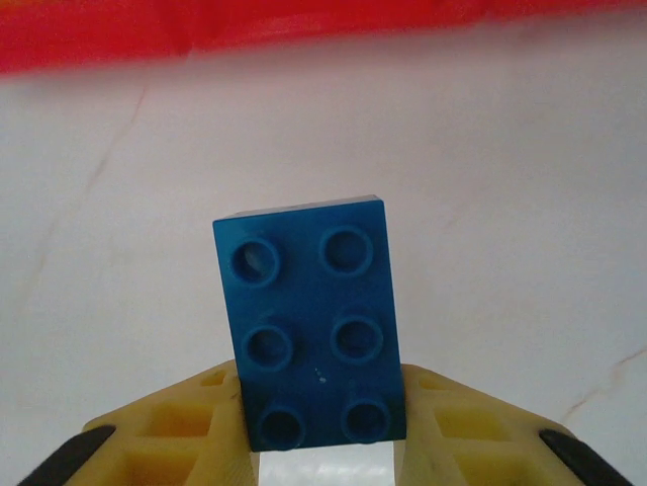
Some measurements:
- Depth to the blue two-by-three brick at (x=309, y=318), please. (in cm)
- It's 7.3 cm away.
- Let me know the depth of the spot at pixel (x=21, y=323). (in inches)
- Estimated at 8.6 in.
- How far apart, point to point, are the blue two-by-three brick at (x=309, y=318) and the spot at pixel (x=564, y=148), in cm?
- Around 15.3 cm.
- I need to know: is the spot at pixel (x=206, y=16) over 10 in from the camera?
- no
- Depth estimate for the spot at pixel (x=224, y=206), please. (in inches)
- Roughly 7.7 in from the viewpoint.
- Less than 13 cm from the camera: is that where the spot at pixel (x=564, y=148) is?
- no
